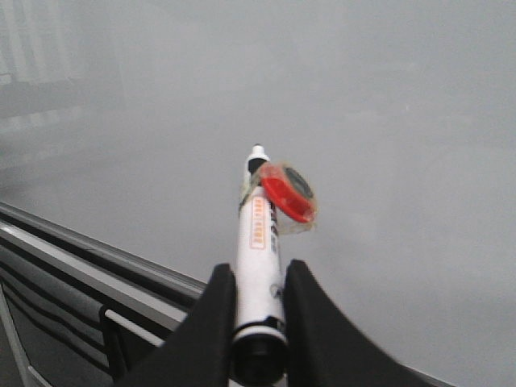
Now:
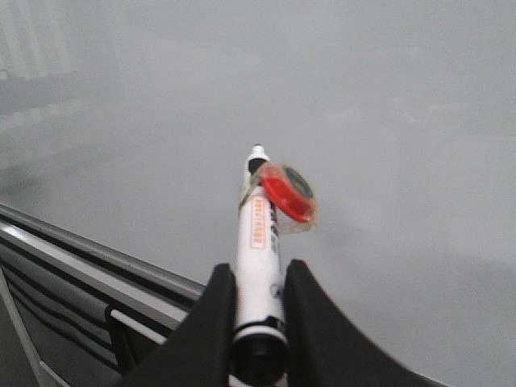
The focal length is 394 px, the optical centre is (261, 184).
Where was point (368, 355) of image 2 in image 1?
on the gripper
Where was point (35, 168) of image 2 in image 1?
[40, 165]
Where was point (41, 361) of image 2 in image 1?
[30, 366]
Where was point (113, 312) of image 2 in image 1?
[107, 312]
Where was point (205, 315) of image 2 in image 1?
on the gripper
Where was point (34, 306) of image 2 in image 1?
[27, 306]
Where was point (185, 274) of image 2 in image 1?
[183, 270]
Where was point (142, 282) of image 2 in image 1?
[138, 280]
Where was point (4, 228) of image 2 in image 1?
[2, 226]
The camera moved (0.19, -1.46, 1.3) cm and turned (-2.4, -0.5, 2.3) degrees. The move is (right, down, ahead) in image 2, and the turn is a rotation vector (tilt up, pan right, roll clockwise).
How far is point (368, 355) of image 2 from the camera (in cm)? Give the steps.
In image 1: it moves with the camera, so can't triangulate
Depth ~ 6.9 cm
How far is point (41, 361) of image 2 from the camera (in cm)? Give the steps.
In image 1: (30, 366)
Lens distortion: small
Without the rotation = (30, 366) rotated by (2.4, 0.5, -2.3) degrees = (46, 354)
Parallax in y = 354 - 361 = -7 px, too small to triangulate
Depth ~ 87.8 cm
